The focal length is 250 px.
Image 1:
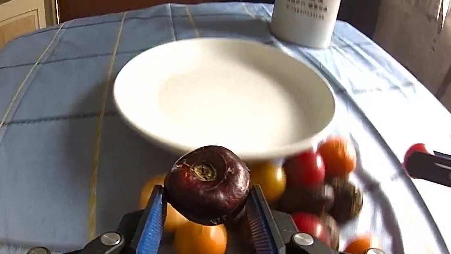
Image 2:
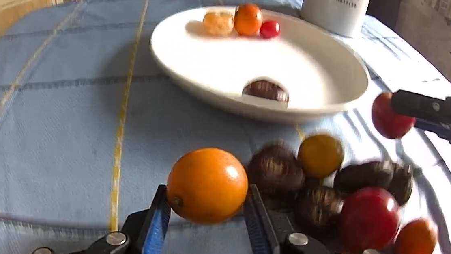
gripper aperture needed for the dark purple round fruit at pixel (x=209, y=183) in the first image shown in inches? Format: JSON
{"estimate_in": 1.6}
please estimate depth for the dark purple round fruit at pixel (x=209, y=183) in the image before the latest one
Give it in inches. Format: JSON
{"estimate_in": 4.5}
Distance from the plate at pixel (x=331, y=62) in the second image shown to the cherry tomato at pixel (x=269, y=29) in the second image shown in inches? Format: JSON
{"estimate_in": 3.9}
